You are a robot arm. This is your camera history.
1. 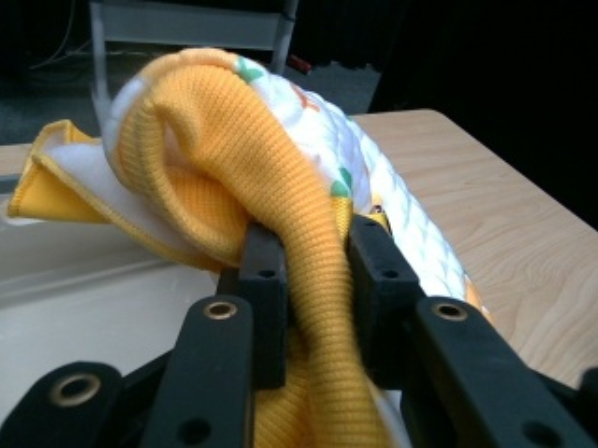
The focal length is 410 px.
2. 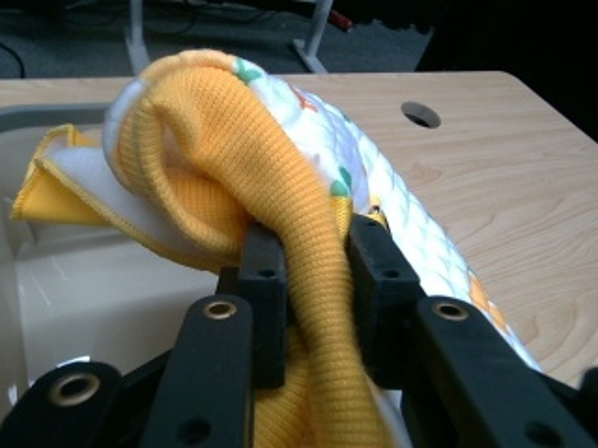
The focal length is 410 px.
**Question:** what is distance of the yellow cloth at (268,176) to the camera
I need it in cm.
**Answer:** 9.0

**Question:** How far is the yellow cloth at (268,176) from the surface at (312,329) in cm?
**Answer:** 3.4

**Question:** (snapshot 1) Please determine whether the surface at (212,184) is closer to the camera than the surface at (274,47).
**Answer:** Yes

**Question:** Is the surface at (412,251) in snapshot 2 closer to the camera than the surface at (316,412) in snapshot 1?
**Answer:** No

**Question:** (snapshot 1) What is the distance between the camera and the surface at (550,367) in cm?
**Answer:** 35.4

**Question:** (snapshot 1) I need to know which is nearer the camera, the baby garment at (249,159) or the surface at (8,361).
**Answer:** baby garment at (249,159)

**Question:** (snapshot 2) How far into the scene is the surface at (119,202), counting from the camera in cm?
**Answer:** 10.7

